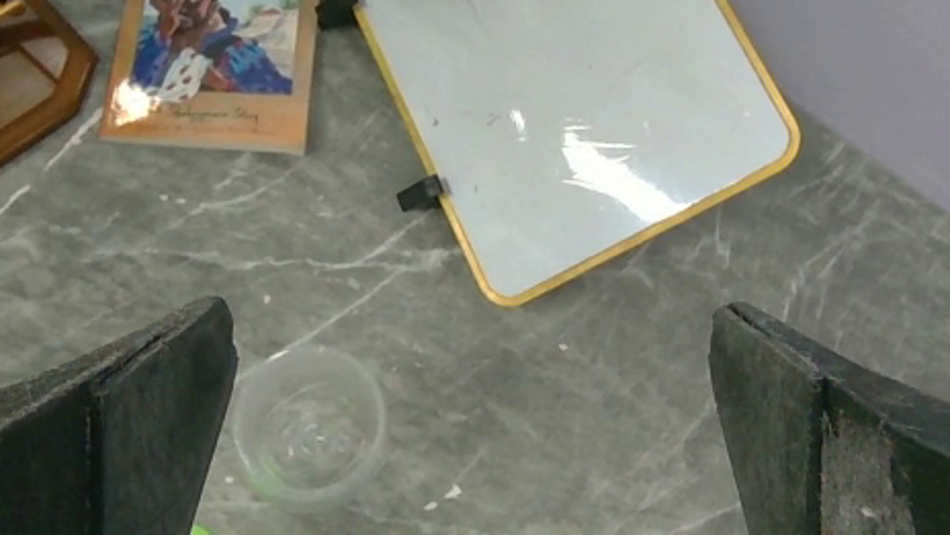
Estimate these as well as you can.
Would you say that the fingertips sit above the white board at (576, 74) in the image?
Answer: No.
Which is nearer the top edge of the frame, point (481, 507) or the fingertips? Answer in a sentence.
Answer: The fingertips are nearer the top of the frame than point (481, 507).
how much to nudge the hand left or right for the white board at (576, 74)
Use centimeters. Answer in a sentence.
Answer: The sideways correction needed to align the end effector with the white board at (576, 74) is 4.7 centimetres right.
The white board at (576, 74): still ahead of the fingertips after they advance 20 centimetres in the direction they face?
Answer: yes
